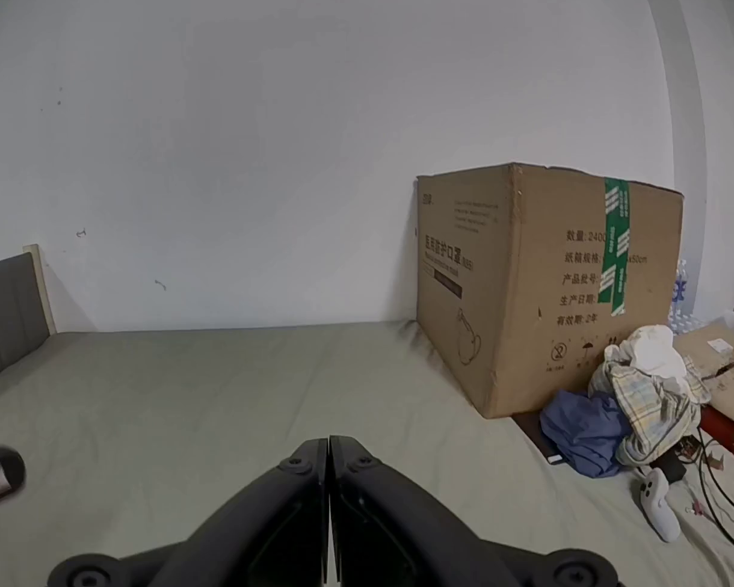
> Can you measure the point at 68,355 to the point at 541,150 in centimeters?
187.1 centimetres.
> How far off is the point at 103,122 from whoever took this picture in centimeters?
88.9 centimetres.
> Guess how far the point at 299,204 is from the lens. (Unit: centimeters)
108.9 centimetres.
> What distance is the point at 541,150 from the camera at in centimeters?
113.6 centimetres.
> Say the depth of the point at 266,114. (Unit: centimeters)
98.9 centimetres.
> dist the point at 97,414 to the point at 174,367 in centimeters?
27.7 centimetres.
